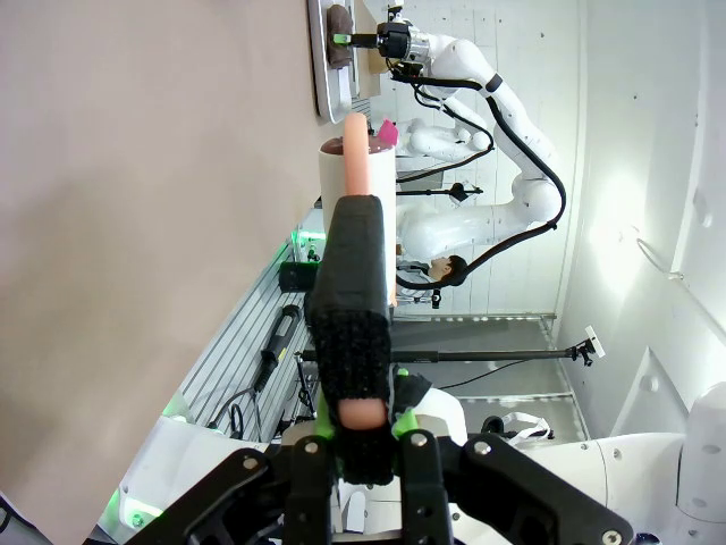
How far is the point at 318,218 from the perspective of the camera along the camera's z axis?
112.7cm

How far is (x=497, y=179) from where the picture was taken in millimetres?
4024

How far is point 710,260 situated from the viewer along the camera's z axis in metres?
1.821

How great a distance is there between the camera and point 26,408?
159mm

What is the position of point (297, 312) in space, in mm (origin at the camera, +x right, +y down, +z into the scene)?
(-183, 48, 1014)

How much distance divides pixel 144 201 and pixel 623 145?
12.135 feet

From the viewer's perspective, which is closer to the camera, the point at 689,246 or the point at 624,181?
the point at 689,246

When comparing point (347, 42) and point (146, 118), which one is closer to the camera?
point (146, 118)

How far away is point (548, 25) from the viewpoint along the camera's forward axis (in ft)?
10.804

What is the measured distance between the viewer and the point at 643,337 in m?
2.577

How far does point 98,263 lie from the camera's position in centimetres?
22.5

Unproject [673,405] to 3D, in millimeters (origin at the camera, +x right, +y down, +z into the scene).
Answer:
(1992, 738, 2110)

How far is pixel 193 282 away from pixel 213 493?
29.4 cm

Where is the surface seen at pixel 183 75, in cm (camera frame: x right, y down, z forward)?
(-16.6, -19.4, 30.2)

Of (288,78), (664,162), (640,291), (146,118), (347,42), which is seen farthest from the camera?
(640,291)

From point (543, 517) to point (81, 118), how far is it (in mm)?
297

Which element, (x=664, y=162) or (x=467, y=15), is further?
(x=467, y=15)

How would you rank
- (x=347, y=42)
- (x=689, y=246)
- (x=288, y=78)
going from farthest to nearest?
(x=689, y=246) → (x=347, y=42) → (x=288, y=78)

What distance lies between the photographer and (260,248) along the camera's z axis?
0.510 meters

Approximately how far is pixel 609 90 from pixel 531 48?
0.954 metres

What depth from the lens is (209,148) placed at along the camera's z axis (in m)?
0.365

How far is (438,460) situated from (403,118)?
4.171 m

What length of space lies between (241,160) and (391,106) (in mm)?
3797
